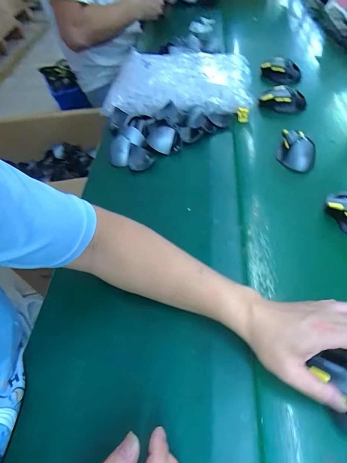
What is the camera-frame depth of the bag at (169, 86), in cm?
70.7
